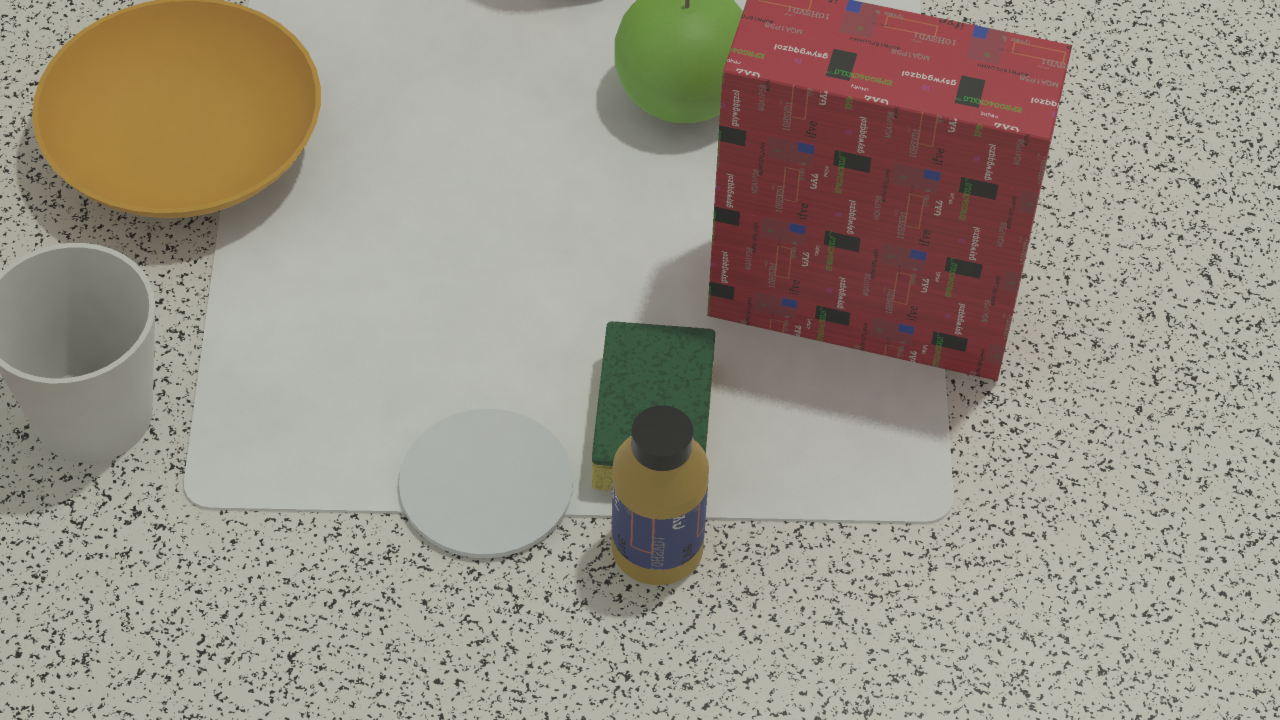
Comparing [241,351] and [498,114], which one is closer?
[241,351]

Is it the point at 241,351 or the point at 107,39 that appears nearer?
the point at 241,351

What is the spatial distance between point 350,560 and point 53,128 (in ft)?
1.064

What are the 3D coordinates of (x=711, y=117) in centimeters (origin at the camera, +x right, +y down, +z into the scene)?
(4.1, -13.9, 151.6)

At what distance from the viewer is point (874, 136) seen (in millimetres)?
1300

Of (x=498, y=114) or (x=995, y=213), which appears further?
(x=498, y=114)

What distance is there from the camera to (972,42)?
1.305m

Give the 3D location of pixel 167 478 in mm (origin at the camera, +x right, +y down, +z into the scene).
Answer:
(-248, 62, 1388)

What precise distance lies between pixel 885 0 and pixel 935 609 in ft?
1.390

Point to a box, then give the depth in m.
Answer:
(880, 178), 1.324 m

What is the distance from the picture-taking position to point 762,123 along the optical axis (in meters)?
1.314

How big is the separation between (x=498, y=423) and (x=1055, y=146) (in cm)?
37.6

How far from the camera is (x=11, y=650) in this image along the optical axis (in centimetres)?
132.6

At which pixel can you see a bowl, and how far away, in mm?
[177,107], 1530 mm

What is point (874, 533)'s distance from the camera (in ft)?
4.512

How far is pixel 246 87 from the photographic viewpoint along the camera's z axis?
1.536 metres

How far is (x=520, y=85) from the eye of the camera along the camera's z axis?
1.550m

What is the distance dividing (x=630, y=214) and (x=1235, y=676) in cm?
42.3

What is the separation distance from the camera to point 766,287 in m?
1.418
